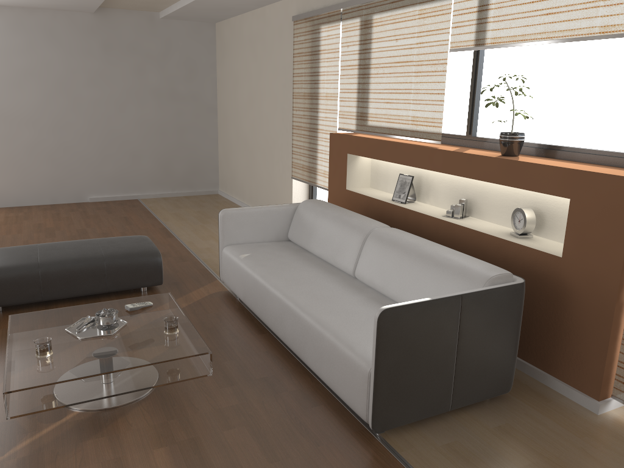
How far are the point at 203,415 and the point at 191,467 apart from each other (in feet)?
1.25

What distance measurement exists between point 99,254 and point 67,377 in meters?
1.80

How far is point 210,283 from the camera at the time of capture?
4497 millimetres

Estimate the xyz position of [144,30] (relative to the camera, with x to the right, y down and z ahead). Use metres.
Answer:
(-2.31, -2.81, 7.44)

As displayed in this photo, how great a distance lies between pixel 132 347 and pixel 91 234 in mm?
3602

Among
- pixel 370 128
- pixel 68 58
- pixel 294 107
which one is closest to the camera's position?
pixel 370 128

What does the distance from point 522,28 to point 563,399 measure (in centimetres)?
204

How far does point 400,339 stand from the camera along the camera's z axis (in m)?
2.38

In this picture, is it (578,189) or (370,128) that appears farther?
(370,128)

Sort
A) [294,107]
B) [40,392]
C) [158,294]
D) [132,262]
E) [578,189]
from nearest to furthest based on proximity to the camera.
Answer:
[40,392], [578,189], [158,294], [132,262], [294,107]

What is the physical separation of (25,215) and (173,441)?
5.33 meters

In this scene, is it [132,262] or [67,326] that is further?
[132,262]

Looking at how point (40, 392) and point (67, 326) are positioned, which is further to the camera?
point (67, 326)

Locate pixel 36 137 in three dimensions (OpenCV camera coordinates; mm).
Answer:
(-3647, -1277, 7147)

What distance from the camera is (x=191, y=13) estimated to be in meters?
6.90

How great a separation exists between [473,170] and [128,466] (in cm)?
250

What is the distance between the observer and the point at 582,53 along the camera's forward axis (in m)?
3.02

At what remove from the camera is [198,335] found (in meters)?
2.83

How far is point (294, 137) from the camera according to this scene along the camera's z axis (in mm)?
5807

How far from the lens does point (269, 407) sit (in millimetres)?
2734

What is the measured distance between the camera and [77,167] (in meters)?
7.45

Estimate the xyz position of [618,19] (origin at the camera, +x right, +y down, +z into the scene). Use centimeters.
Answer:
(144, -101, 255)

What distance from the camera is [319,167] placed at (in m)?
5.36
